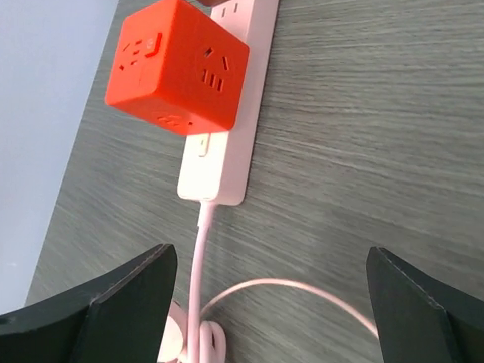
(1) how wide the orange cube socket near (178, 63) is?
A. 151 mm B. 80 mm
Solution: B. 80 mm
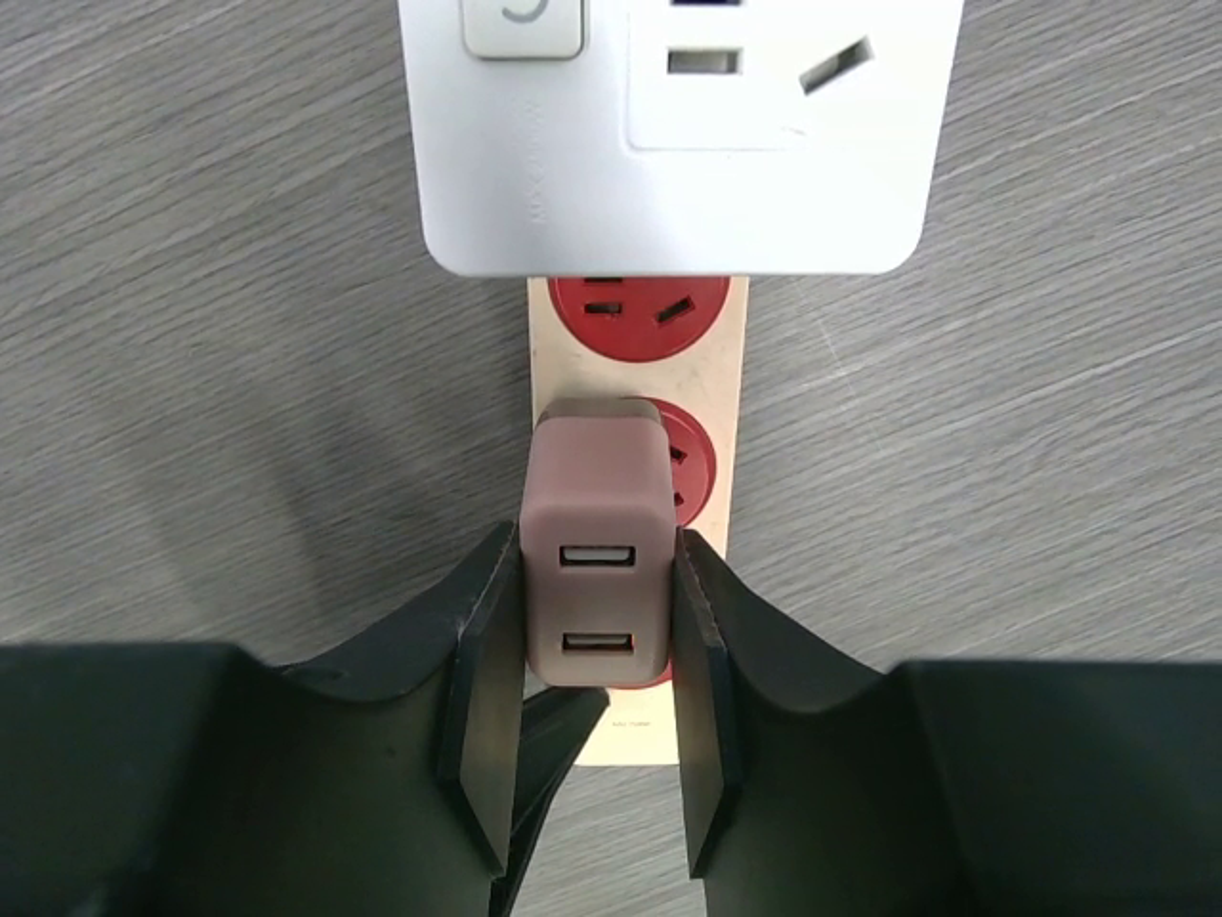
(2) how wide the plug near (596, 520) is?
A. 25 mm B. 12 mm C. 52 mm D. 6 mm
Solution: A. 25 mm
